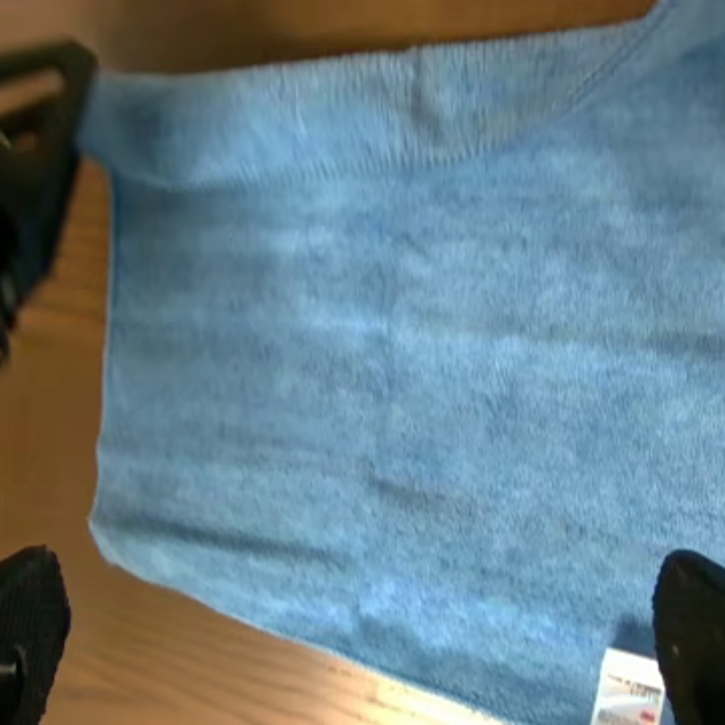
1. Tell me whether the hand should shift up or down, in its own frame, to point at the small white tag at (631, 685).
The gripper should go down.
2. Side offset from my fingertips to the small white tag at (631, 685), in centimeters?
My estimate is 9.6 centimeters to the right.
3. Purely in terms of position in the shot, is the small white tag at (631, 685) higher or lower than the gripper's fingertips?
The small white tag at (631, 685) is lower in the shot.
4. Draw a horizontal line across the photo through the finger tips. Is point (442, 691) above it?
No.
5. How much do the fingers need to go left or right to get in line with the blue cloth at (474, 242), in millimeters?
I'd say 46 millimeters to the right.
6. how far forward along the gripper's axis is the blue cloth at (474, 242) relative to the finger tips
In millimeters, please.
175 millimeters from the fingertips.
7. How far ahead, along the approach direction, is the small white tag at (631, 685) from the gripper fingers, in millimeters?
86 millimeters ahead.
